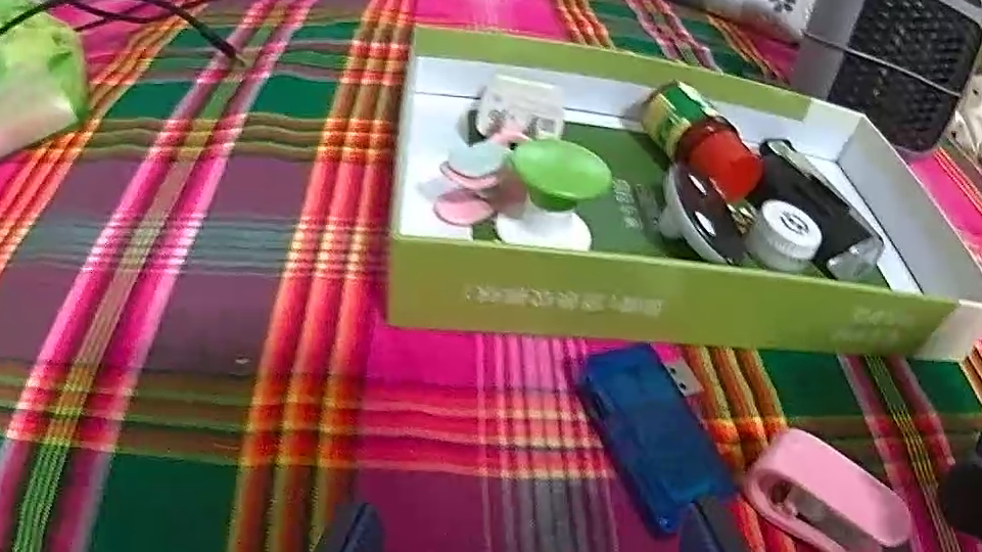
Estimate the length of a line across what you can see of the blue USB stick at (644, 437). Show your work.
True size ≈ 2.6 cm
Edge pixels: (610, 456), (695, 410)
Apparent size = √((695 − 610)² + (456 − 410)²) = 97 px
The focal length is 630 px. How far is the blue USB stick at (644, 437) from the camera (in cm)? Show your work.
Distance from the camera = focal length × true size ÷ apparent size = 630 × 2.6 ÷ 97 = 16.9 cm
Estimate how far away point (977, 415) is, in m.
0.209
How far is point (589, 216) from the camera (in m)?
0.231
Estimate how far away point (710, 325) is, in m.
0.193
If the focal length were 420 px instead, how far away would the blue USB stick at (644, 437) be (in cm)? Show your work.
Distance from the camera = focal length × true size ÷ apparent size = 420 × 2.6 ÷ 97 = 11.3 cm
